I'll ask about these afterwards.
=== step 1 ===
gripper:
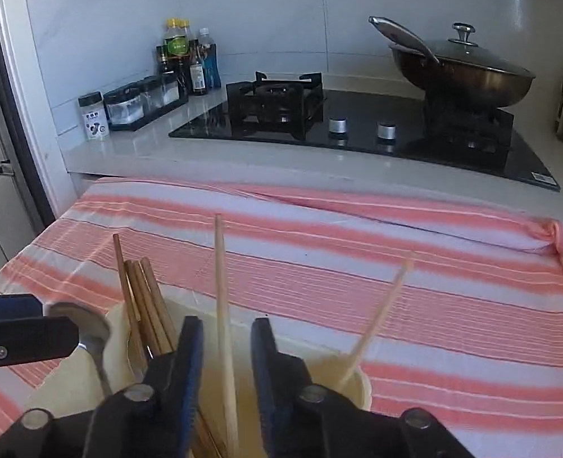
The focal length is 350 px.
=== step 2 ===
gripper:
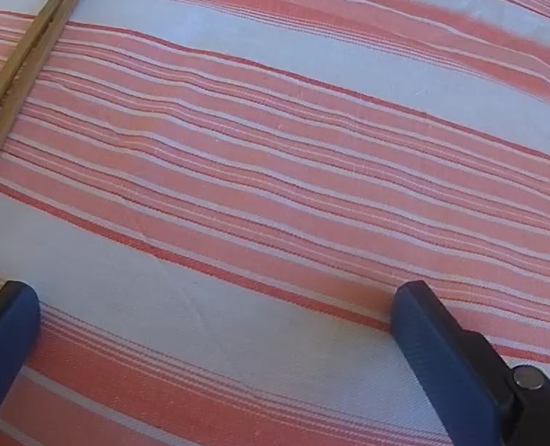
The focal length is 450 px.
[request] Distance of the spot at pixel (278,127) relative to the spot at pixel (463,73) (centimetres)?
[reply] Measured in 3D, the distance from the spot at pixel (463,73) to the spot at pixel (278,127) is 8.7 cm.
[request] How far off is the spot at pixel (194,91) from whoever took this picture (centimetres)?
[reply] The distance between the camera and the spot at pixel (194,91) comes out to 14.9 cm.
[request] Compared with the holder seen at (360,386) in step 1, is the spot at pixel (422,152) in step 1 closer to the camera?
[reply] nope
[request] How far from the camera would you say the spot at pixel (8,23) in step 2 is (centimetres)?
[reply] The z-distance from the camera to the spot at pixel (8,23) in step 2 is 15.9 cm.
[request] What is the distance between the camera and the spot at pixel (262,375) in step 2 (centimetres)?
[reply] From where the picture was taken, the spot at pixel (262,375) in step 2 is about 10.7 cm away.
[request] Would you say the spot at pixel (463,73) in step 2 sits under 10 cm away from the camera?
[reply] nope
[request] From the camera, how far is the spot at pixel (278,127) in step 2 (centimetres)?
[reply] The range from the camera to the spot at pixel (278,127) in step 2 is 14.5 cm.
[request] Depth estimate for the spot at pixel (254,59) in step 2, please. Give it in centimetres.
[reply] The distance between the lens and the spot at pixel (254,59) in step 2 is 15.9 cm.
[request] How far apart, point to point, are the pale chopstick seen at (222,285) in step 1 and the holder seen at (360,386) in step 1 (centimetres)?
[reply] Measured in 3D, the distance from the pale chopstick seen at (222,285) in step 1 to the holder seen at (360,386) in step 1 is 23.2 cm.
